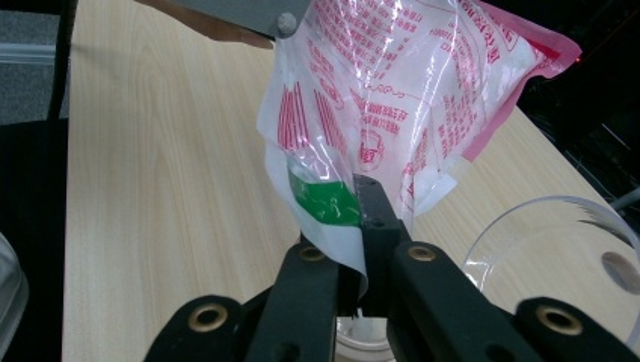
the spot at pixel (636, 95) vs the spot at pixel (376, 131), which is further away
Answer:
The spot at pixel (636, 95).
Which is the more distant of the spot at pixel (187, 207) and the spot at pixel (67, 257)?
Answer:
The spot at pixel (187, 207).
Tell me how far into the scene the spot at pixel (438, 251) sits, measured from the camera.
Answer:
0.076 m.
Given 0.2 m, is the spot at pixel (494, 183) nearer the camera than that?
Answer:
No.
